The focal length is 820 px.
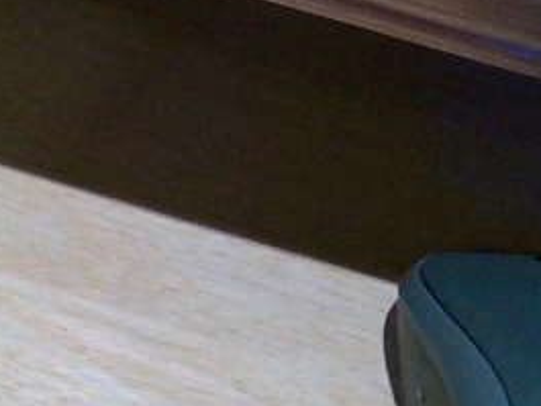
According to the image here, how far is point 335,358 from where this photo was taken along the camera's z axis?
0.521ft

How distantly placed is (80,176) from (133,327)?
0.130ft

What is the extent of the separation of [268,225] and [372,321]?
1.19 inches

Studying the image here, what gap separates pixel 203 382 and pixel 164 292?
2.1 cm

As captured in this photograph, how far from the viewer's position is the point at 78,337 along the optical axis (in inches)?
5.86

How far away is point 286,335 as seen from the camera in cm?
16.0

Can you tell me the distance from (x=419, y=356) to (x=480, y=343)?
12 millimetres

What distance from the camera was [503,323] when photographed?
0.140m

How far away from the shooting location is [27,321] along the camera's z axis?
0.149 meters

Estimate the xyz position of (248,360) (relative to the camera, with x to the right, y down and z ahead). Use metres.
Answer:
(-0.004, 0.030, 0.154)

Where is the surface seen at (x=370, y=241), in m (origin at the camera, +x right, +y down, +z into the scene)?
(0.021, 0.008, 0.181)

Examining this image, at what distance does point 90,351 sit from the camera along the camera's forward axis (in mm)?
147

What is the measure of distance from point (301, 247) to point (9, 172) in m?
0.065

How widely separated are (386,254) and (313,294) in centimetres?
2.1

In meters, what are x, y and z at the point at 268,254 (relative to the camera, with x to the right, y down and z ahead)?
(-0.001, 0.011, 0.172)

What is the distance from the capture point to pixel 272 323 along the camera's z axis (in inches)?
6.33

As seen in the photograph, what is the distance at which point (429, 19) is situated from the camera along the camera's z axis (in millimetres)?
128

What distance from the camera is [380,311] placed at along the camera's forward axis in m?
0.169
